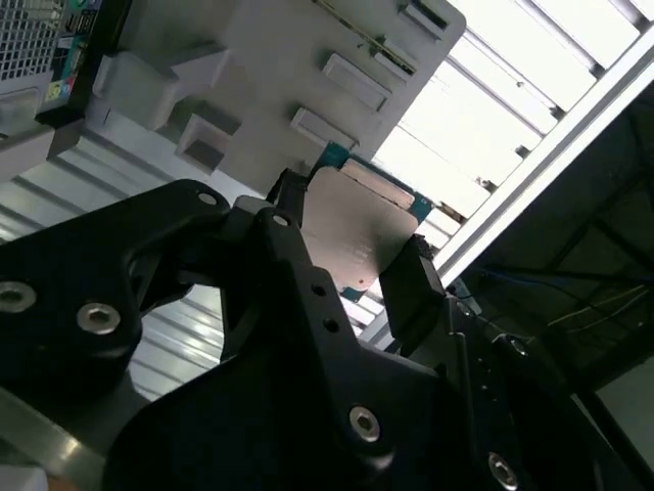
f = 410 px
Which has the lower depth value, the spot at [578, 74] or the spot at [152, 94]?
the spot at [152, 94]
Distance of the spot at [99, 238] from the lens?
78 mm
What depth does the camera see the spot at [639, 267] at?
1268 mm
